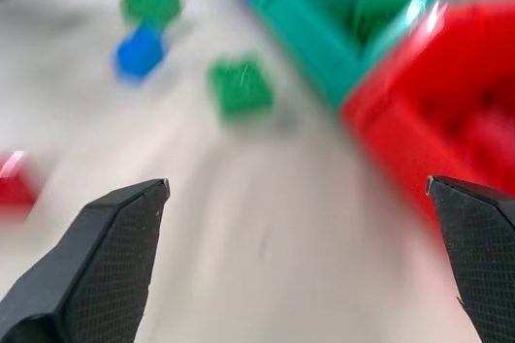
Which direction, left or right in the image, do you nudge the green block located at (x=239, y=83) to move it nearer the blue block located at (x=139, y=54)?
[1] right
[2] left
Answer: 2
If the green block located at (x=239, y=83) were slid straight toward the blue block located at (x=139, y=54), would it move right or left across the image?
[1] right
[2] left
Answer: 2
